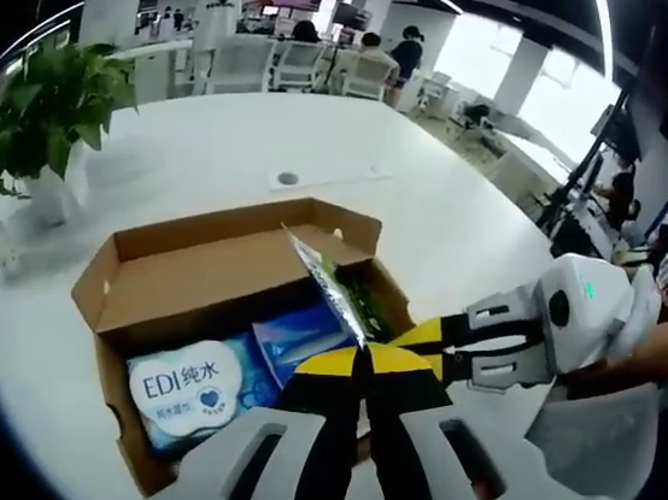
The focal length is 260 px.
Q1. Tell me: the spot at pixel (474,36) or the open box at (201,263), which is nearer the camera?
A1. open box at (201,263)

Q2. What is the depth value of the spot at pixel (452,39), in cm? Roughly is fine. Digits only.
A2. 361

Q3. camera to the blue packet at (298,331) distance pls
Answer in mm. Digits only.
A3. 227

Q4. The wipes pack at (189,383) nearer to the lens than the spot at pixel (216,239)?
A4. yes

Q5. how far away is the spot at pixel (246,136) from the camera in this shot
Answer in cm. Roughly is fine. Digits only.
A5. 55

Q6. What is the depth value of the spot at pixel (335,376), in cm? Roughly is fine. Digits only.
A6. 8

